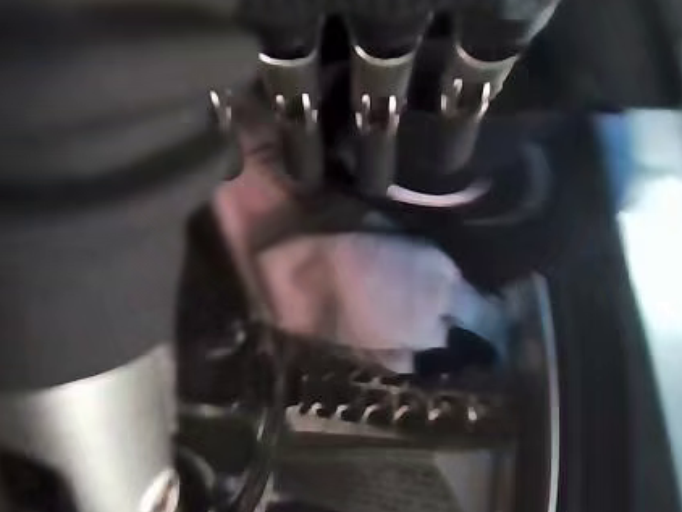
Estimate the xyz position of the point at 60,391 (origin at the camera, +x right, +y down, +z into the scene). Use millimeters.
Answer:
(-38, 18, 65)

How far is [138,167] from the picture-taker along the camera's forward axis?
0.058m

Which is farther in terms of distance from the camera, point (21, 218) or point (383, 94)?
point (383, 94)

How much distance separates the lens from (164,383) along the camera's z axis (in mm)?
77

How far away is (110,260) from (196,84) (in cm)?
2.3

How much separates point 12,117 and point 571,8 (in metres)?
0.127

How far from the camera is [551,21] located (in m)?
0.132

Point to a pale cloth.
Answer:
[361,288]

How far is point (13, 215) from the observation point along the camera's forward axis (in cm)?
5.2

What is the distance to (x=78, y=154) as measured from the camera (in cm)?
5.2

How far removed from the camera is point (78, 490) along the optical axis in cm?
7.3

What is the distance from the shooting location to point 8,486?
0.073m

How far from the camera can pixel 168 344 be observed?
0.076 metres

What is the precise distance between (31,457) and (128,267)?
34 millimetres

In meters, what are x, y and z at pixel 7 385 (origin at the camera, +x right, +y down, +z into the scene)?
(-0.044, 0.017, 0.064)

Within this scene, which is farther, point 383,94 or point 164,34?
point 383,94
